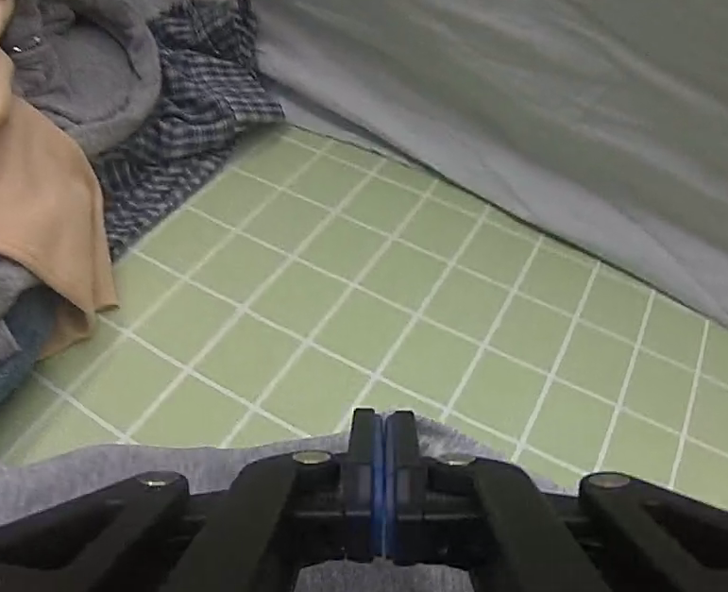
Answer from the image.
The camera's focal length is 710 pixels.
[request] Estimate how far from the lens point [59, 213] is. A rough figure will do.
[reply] 32 centimeters
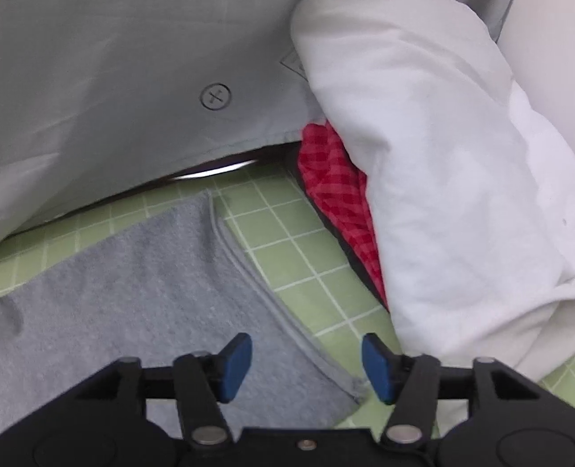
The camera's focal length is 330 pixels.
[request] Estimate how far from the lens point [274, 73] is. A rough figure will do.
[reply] 29 centimeters
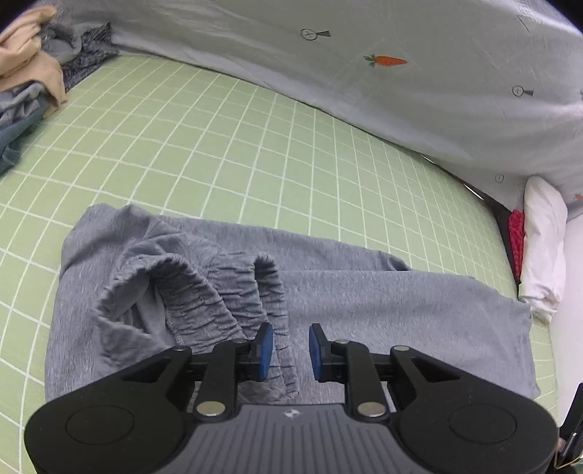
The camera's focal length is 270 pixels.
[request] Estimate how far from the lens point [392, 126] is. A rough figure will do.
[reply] 46 centimeters
